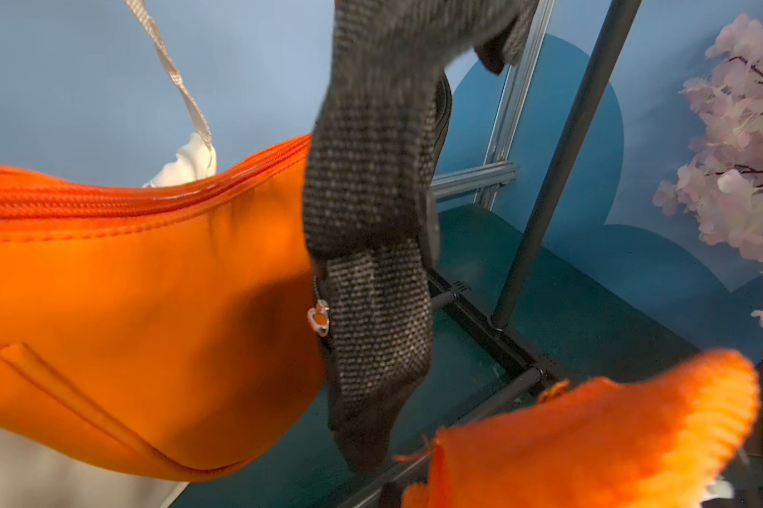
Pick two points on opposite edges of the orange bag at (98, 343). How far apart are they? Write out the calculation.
Physical size ≈ 8.8 cm
Endpoints: (90, 187), (105, 467)
Size in pixels = √((105 − 90)² + (467 − 187)²) = 280 px
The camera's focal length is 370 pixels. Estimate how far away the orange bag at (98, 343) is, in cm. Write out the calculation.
Depth = focal length × physical size / size in pixels = 370 × 8.8 / 280 = 11.6 cm
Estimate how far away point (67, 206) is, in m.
0.104
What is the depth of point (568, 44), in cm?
65.5
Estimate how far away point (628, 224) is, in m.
0.654
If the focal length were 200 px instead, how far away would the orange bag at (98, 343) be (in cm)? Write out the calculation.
Depth = focal length × physical size / size in pixels = 200 × 8.8 / 280 = 6.3 cm
